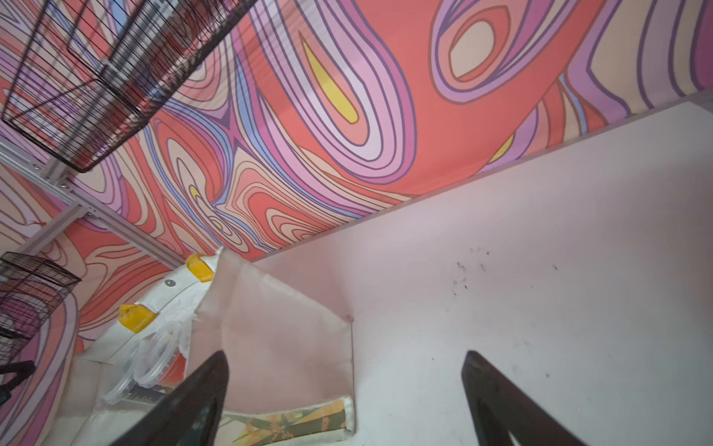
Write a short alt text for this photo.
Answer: An open off-white bag beside a pale tabletop, with wire baskets and a swirling pink, orange and purple wall behind.
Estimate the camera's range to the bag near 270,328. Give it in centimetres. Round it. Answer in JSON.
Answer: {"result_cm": 29}
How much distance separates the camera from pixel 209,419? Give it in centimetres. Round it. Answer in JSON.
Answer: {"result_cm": 8}
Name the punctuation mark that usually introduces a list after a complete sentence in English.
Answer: A colon usually introduces a list after a complete sentence.
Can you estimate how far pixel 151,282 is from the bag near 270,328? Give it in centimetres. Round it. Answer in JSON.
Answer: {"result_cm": 72}
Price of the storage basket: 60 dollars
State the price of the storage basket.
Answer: The storage basket costs 60 dollars.
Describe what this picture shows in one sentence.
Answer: A wrist or gripper camera looks over a pale surface with some small dark specks, next to an open off-white bag or fabric container holding a clear round item, with dark wire baskets on the left and a colourful swirling pattern on the wall behind.
